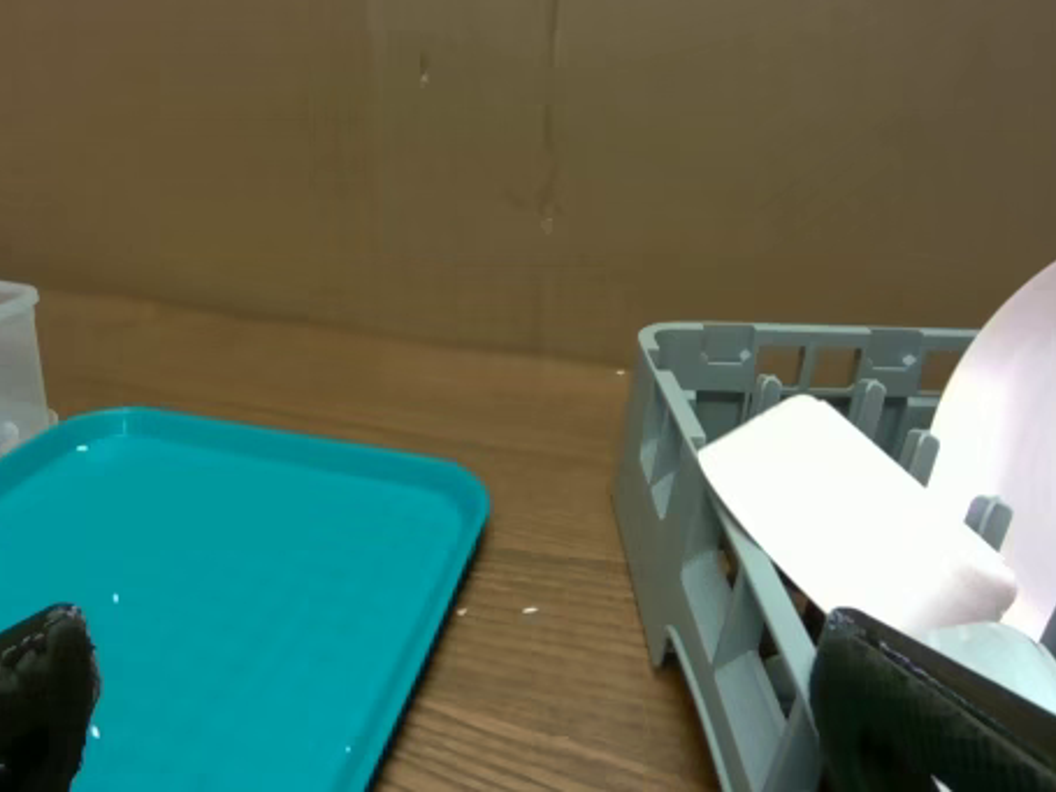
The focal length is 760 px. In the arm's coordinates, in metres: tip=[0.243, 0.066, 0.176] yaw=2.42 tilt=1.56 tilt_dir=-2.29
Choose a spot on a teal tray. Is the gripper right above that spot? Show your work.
Teal tray: at (254, 549)
Spot straight below the gripper: below the image
Offset right in the image ≈ -0.107 m
Offset up in the image ≈ 0.258 m
Image right, in the arm's axes = (cos(yaw), sin(yaw)) = (cos(2.42), sin(2.42)) = (-0.751, 0.661)
Image up, in the arm's axes = (-sin(yaw), cos(yaw)) = (-0.661, -0.751)
Move = offset right × image right + offset up × image up = -0.107 × (-0.751, 0.661) + 0.258 × (-0.661, -0.751) = (-0.090, -0.264) m
New position = tip + move = (0.243, 0.066) + (-0.090, -0.264) = (0.153, -0.198) m
Distance to move = √((-0.090)² + (-0.264)²) = 0.279 m
Lined up (within 0.02 m)? 0.279 ≥ 0.02, so no
